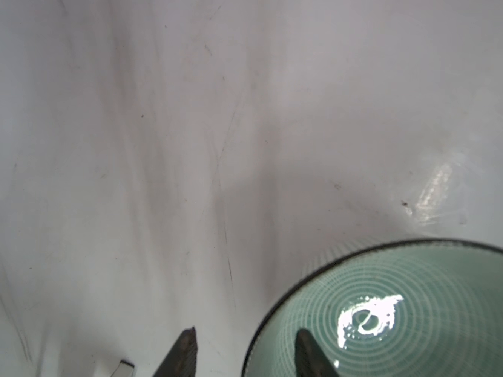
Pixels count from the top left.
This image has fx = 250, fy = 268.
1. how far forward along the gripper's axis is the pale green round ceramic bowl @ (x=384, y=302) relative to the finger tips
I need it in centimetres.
2.9 cm
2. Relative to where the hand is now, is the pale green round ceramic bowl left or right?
right
